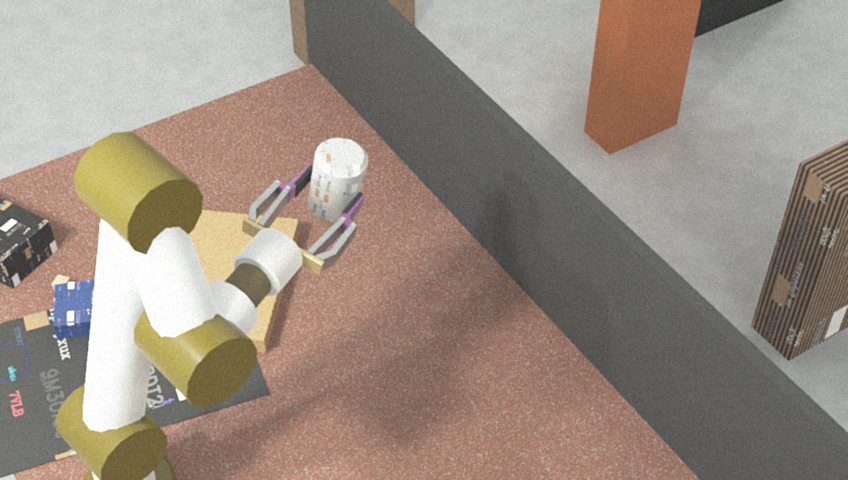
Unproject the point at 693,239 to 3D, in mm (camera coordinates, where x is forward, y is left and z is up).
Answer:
(3202, -709, 1)

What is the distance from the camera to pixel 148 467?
4.864 feet

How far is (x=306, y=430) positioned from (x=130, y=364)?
1.159 feet

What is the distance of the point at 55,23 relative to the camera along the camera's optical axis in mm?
3865

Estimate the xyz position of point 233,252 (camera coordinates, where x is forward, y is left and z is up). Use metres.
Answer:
(1.857, 0.291, -0.019)

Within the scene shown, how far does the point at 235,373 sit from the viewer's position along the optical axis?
133.5 centimetres

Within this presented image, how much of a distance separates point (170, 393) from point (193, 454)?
11.0 cm

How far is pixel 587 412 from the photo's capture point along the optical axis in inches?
66.43

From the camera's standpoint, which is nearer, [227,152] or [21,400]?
[21,400]

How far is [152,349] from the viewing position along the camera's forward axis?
1319 mm

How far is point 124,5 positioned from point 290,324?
8.000ft

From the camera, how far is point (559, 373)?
5.692 feet

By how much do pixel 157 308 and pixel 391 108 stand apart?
80.0 cm

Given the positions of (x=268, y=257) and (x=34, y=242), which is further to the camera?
(x=34, y=242)

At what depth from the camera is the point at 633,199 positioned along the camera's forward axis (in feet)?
10.85

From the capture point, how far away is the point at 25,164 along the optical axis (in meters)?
3.40

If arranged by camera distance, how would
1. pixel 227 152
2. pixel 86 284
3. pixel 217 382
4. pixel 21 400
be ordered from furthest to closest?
1. pixel 227 152
2. pixel 86 284
3. pixel 21 400
4. pixel 217 382
